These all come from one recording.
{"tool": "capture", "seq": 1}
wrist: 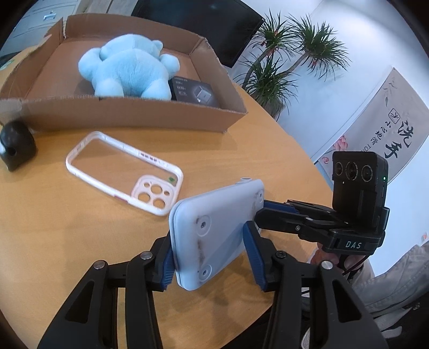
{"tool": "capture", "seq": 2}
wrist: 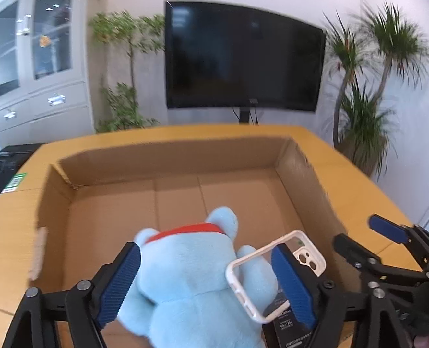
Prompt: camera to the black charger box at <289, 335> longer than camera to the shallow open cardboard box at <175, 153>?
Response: no

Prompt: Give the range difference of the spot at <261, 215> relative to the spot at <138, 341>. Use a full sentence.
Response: The range offset of the spot at <261, 215> beyond the spot at <138, 341> is 165 mm.

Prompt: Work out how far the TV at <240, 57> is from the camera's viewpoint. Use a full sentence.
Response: The distance from the camera to the TV at <240, 57> comes out to 1039 mm.

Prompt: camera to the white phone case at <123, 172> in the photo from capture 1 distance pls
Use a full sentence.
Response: From where the picture was taken, the white phone case at <123, 172> in the photo from capture 1 is about 169 mm away.

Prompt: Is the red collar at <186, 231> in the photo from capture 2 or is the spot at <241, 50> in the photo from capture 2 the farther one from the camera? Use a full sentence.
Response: From the camera's viewpoint, the farther of the red collar at <186, 231> in the photo from capture 2 and the spot at <241, 50> in the photo from capture 2 is the spot at <241, 50> in the photo from capture 2.

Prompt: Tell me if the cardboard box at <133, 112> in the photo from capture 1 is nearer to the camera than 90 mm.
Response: no

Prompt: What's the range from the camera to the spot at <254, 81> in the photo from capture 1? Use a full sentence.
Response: The range from the camera to the spot at <254, 81> in the photo from capture 1 is 1460 mm.

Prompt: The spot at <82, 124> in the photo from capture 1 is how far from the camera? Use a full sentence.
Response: Measured from the camera, the spot at <82, 124> in the photo from capture 1 is 154 mm away.

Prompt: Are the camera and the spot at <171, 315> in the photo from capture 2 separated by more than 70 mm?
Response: yes

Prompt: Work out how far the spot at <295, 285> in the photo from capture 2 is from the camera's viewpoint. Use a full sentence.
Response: The distance from the camera to the spot at <295, 285> in the photo from capture 2 is 82 mm.

